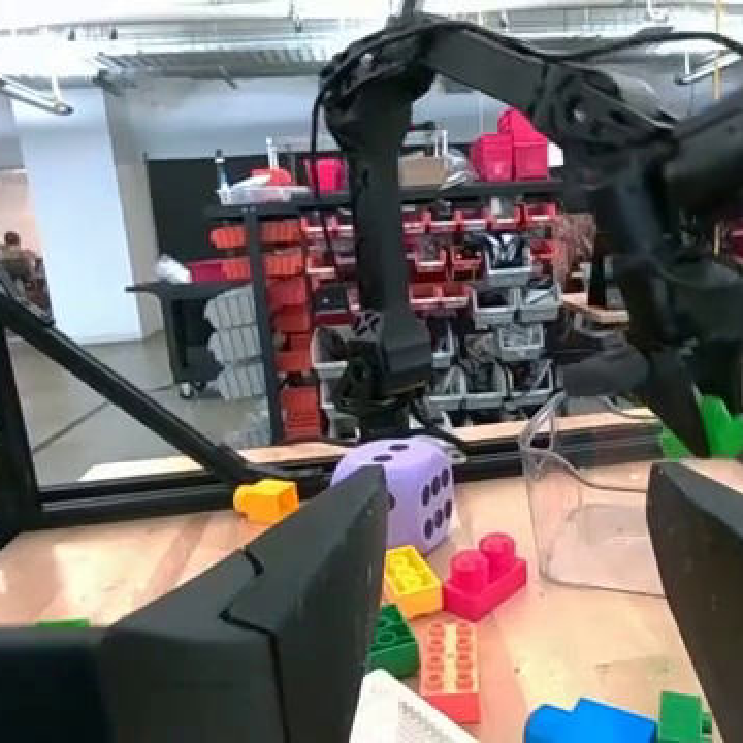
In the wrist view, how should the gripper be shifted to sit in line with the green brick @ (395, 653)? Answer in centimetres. Left by 4 cm and down by 23 cm
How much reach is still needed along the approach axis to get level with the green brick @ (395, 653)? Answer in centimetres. 21 cm
